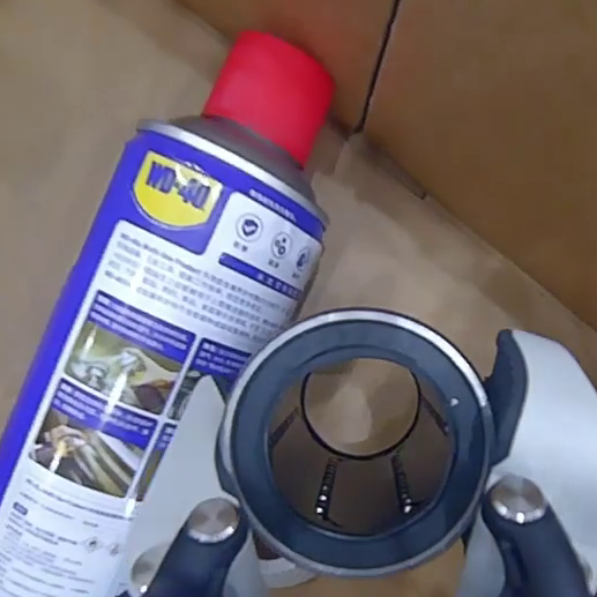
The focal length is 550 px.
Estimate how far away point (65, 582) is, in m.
0.15
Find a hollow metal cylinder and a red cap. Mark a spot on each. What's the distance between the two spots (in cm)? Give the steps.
Hollow metal cylinder: at (356, 550), depth ≈ 10.4 cm
Red cap: at (271, 88), depth ≈ 15.3 cm
Gap across the image ≈ 11.6 cm
Depth gap = 15.3 − 10.4 = 4.9 cm
Distance = √(gap across the image² + depth gap²) = √(11.6² + 4.9²) = 12.6 cm
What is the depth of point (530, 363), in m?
0.09
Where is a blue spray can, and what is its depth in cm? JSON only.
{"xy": [151, 350], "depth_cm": 14.4}
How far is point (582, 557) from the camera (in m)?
0.09
